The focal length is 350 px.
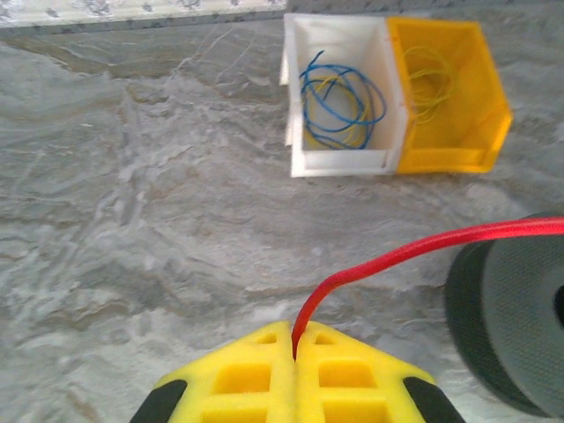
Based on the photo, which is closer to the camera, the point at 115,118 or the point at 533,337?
the point at 533,337

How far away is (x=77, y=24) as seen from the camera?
451 millimetres

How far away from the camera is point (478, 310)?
0.32 m

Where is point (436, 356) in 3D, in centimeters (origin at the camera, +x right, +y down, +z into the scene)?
(15.7, 15.1, 35.9)

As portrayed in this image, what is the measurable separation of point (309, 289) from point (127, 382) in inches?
7.72

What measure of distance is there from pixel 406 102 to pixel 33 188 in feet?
1.35

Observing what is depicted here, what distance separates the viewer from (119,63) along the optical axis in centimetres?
43.7

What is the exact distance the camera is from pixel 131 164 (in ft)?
1.29

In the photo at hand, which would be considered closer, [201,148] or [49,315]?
[49,315]

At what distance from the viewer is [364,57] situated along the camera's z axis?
43.8 centimetres

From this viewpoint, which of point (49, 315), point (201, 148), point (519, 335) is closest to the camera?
point (519, 335)

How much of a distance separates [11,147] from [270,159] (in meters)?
0.29

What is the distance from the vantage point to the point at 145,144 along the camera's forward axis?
1.326 ft

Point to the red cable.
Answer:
(423, 246)

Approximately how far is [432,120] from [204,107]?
0.971 feet

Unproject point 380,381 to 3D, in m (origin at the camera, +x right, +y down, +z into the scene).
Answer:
(0.017, 0.031, 0.062)

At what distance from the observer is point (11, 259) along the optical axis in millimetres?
345

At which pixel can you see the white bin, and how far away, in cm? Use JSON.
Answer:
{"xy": [339, 162], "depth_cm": 37.9}

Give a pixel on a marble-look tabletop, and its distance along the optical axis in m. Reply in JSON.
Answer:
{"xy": [133, 176], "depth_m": 0.389}

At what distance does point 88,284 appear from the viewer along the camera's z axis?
1.133ft
